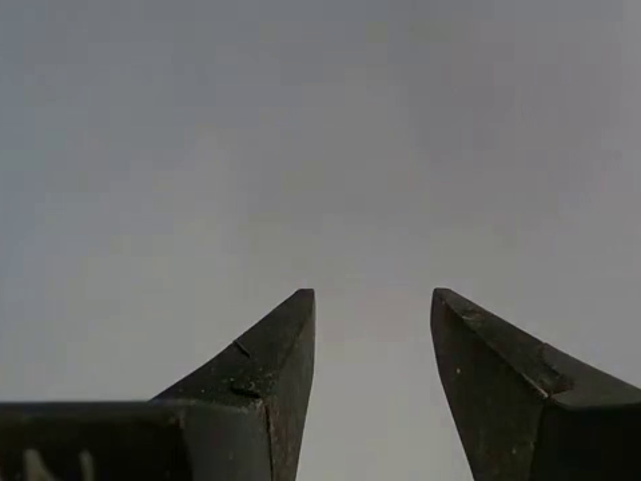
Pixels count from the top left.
Please tell me the depth of the point at (470, 277) as seen from the camera. Use centimetres. Roughly is fine. Answer in JSON.

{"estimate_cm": 16}

Please determine whether the point at (150, 144) is closer to the camera than the point at (266, 336). Answer in JSON.

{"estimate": false}

I'd like to know the distance between the point at (150, 144) and the point at (191, 267). Use centimetres. Roughly is fine. Answer in JSON.

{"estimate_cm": 5}

What's the distance between the point at (470, 277) and the point at (446, 356) (centimetres)? Roughly is fine. Answer in JSON.

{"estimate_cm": 8}

